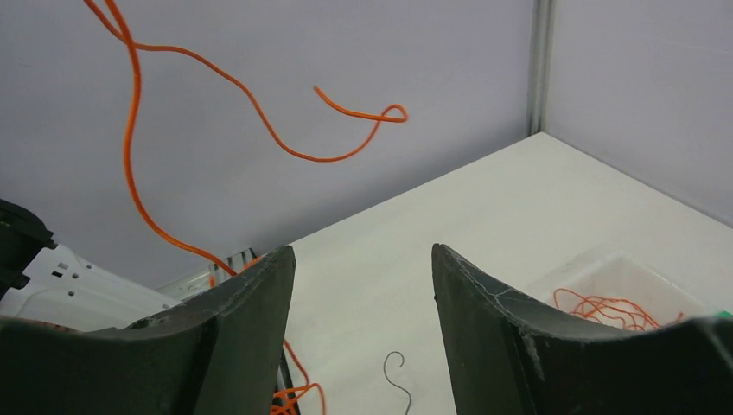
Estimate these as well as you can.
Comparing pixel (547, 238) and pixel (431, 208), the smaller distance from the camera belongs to pixel (547, 238).
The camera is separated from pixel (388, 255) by 68.4 cm.
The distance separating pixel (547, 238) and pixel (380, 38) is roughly 45.1 cm.
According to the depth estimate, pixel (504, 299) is 8.9 cm from the camera.
